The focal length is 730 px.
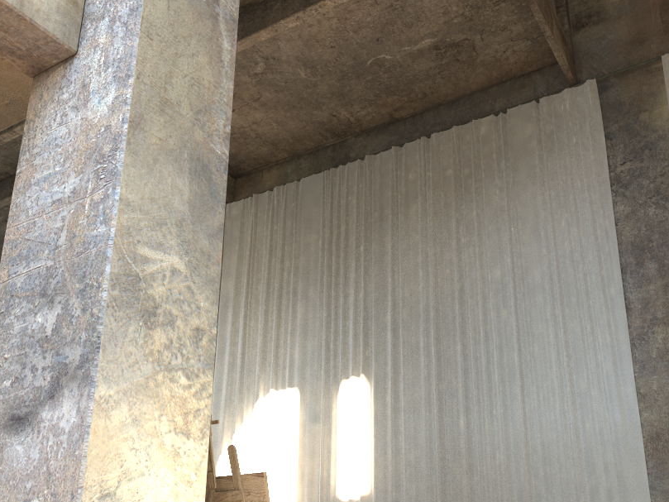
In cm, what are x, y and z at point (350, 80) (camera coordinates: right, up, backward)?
(28, 292, -1304)

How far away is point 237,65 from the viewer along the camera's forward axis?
12778mm

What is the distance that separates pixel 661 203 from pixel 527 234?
77.6 inches

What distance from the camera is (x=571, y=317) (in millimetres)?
10459

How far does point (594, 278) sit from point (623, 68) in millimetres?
3593

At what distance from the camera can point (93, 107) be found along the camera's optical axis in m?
3.25

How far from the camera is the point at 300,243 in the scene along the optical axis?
14.0 meters

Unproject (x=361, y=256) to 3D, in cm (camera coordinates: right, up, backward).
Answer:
(49, -11, -1308)

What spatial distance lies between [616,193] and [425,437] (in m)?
4.70

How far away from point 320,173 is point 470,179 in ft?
10.7

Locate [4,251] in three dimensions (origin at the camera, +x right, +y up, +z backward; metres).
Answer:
(-1.43, -0.01, -3.24)

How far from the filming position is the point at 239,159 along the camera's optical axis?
15307 mm

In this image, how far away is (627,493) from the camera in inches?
356

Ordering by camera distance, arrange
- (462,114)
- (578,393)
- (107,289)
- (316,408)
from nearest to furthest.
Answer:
(107,289) → (578,393) → (316,408) → (462,114)

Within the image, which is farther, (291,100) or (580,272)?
(291,100)

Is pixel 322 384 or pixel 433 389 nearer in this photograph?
pixel 433 389

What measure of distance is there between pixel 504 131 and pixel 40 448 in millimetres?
10890

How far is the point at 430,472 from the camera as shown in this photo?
1072 centimetres

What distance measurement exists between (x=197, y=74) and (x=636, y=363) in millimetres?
8267

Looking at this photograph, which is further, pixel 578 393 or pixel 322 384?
pixel 322 384

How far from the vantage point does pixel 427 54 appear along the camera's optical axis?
40.7 ft

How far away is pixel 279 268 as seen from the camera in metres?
14.0

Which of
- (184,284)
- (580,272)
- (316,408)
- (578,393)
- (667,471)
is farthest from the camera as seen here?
(316,408)
